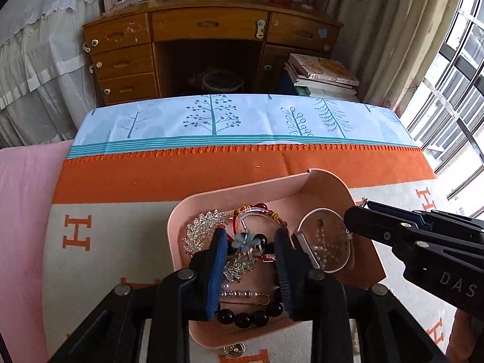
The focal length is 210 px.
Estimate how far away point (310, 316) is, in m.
0.062
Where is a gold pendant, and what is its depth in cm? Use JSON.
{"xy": [233, 349], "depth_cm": 14.4}
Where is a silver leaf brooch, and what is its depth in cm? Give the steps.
Location: (202, 229)
Edge pixels: (183, 248), (220, 211)
Size in the image = √((220 - 183)² + (248 - 211)²) = 52 px
Actual size ≈ 5.0 cm
Depth = focal length · actual size / size in the image = 210 · 5.0 / 52 = 20.2 cm
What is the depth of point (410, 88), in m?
0.467
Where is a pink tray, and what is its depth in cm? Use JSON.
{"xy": [194, 209], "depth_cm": 19.1}
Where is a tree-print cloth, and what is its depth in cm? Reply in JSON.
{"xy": [242, 118], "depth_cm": 30.6}
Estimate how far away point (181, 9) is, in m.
0.591
